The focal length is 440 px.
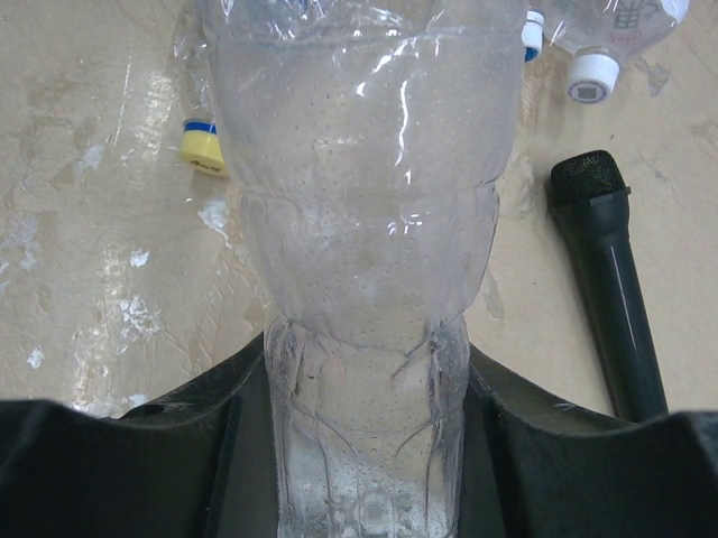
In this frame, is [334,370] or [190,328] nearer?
[334,370]

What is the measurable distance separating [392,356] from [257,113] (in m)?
0.046

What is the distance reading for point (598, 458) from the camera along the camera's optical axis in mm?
45

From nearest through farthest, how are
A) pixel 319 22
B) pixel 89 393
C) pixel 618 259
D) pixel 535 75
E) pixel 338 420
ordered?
pixel 319 22 → pixel 338 420 → pixel 89 393 → pixel 618 259 → pixel 535 75

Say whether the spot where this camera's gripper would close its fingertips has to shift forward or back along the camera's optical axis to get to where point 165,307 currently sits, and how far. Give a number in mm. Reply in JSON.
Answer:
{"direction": "forward", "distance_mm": 91}

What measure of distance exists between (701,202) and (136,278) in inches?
17.02

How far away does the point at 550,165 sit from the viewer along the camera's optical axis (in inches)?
12.72

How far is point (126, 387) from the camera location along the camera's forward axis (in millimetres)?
233

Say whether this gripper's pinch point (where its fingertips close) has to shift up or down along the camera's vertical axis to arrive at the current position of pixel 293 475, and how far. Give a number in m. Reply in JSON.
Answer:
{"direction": "down", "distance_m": 0.025}

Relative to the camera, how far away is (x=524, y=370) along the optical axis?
1.003 ft

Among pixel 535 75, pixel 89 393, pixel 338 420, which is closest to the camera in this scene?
pixel 338 420

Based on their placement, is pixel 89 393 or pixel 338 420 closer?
pixel 338 420

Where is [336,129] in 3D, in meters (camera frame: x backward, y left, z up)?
(-0.064, 0.005, 0.021)

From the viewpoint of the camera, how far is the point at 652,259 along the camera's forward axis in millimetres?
347

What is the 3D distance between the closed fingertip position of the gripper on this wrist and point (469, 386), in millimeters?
63

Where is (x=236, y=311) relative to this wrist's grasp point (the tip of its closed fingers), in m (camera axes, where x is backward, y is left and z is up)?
(-0.102, 0.074, -0.002)

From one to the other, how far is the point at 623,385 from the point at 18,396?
365mm

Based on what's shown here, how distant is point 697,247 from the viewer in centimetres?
36.3

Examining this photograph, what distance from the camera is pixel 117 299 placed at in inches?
9.21

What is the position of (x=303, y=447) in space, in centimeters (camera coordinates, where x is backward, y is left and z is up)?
(-8.9, 1.3, -3.5)

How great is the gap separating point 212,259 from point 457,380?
18.9 cm

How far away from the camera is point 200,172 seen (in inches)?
9.86

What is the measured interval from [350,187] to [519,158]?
0.923 feet

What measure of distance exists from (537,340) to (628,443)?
288 mm

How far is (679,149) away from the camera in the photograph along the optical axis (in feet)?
1.195

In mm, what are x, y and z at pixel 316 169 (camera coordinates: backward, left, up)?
(-67, 8, 16)
